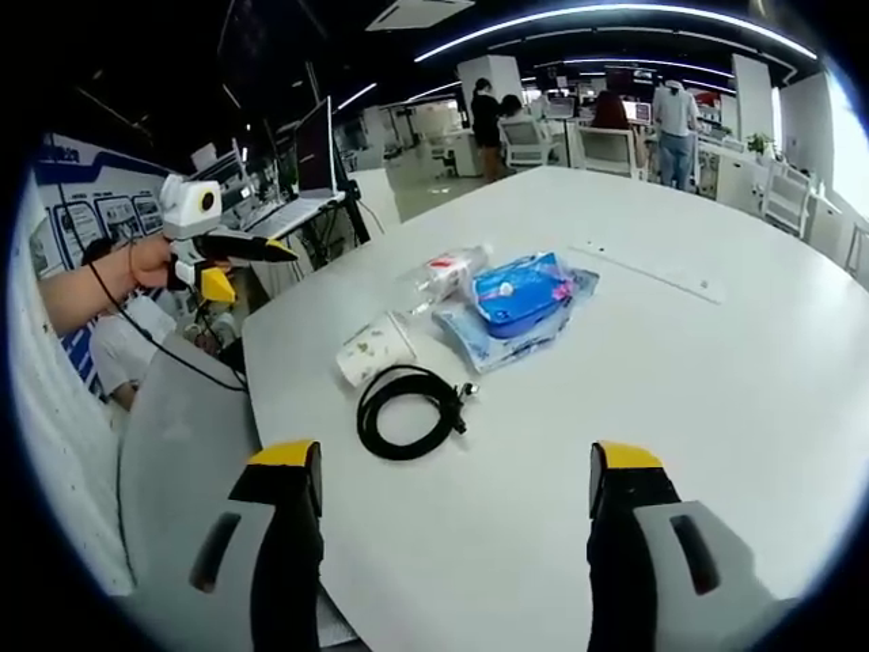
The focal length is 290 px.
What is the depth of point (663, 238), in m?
0.446
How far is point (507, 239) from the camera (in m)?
0.547
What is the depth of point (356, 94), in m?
3.740
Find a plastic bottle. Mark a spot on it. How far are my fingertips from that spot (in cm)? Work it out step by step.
Where the fingertips would meet: pixel (473, 432), depth: about 12.8 cm
Plastic bottle: pixel (424, 285), depth: about 39.8 cm
Forward = object depth - fingertip depth = 39.8 - 12.8 = 27.0 cm
Right of the fingertips: about -4.6 cm
Down from the fingertips: about -9.7 cm
Straight-line distance = sqrt(forward^2 + right^2 + down^2) = sqrt(27.0^2 + (-4.6)^2 + (-9.7)^2) = 29.1 cm
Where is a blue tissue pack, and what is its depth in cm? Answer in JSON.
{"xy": [520, 292], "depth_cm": 37.3}
